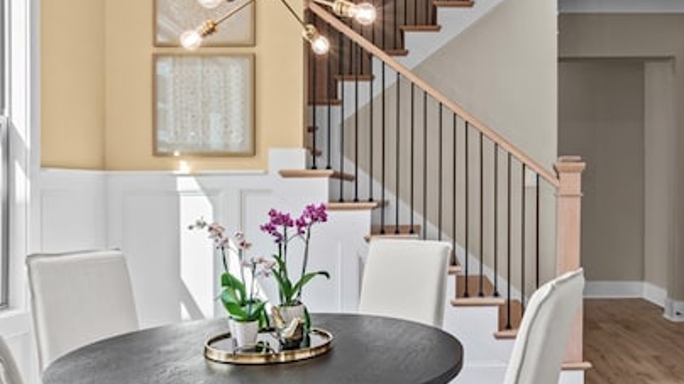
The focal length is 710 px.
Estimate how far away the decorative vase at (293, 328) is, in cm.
203.5
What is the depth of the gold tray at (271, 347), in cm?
192.4
